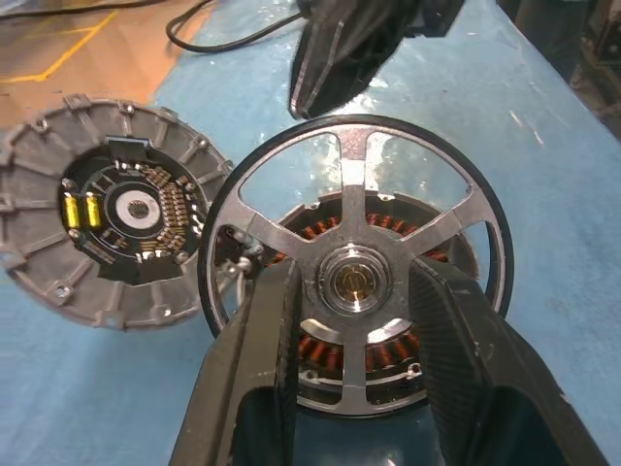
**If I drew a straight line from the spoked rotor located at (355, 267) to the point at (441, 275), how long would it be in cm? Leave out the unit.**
2.4

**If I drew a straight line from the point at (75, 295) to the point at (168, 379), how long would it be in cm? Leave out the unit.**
6.3

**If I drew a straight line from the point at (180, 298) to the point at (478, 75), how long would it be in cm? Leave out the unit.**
29.8

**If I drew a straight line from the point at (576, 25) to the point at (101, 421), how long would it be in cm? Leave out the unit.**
114.3

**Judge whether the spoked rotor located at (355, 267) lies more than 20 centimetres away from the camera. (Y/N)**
N.

